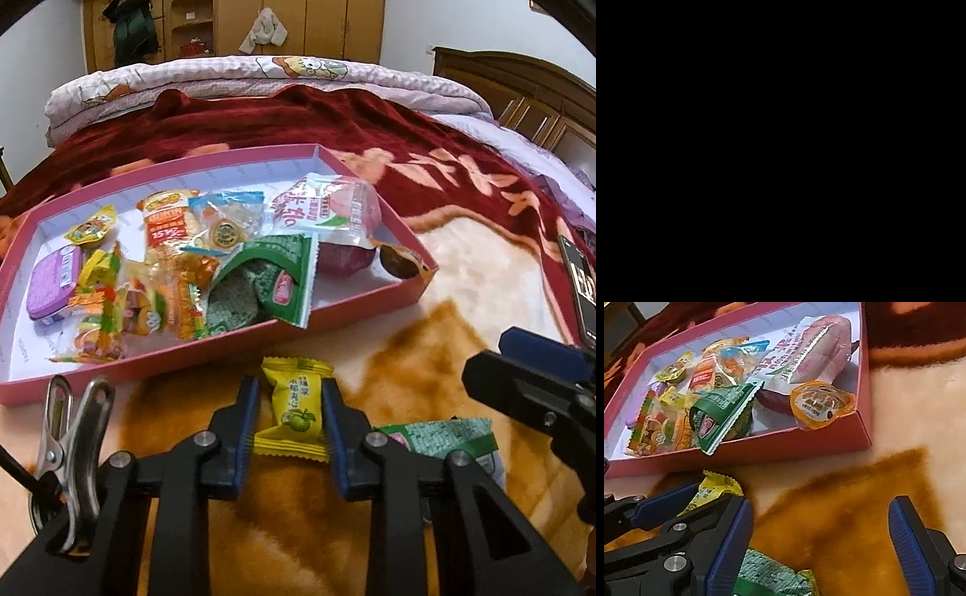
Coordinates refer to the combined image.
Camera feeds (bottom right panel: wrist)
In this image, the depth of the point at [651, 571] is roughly 7.6cm.
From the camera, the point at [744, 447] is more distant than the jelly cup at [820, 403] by 2.6cm.
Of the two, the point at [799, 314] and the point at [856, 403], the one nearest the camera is the point at [856, 403].
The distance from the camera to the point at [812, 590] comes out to 12.5cm.
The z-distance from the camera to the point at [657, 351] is 35.9cm.
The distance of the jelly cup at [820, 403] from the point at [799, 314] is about 16.8cm.
